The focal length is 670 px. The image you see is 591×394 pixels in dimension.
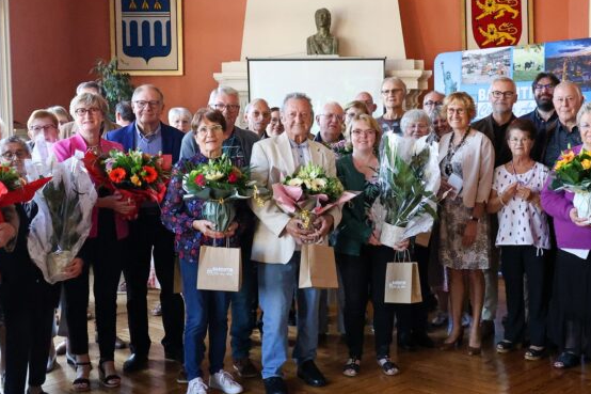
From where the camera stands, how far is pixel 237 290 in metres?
3.47

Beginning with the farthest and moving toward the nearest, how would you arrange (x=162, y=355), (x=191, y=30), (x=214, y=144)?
(x=191, y=30), (x=162, y=355), (x=214, y=144)

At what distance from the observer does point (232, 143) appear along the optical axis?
13.4 ft

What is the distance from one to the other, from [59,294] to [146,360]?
0.72m

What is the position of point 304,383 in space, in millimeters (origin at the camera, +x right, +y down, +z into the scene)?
(56, 1035, 3747)

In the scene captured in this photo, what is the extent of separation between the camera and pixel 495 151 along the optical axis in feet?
14.1

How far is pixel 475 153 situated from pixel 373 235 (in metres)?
0.82

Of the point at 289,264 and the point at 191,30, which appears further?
the point at 191,30

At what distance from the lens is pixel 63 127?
4895 millimetres

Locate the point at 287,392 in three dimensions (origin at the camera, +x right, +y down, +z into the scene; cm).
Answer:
(-4, 103, 357)

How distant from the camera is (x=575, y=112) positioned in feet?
13.3

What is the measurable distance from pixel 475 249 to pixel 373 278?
69 cm

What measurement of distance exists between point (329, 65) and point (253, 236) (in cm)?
579

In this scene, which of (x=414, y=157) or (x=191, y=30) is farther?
(x=191, y=30)

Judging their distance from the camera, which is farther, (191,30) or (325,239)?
(191,30)

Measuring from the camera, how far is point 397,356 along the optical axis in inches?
164

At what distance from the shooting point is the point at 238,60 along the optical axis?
974cm

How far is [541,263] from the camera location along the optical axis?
392 centimetres

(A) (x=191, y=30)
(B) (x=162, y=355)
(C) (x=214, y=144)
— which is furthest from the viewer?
(A) (x=191, y=30)

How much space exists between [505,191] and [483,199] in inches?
5.4

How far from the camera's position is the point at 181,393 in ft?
12.1

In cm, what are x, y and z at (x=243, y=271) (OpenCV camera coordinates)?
(-27, 40, 365)

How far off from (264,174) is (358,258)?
795 mm
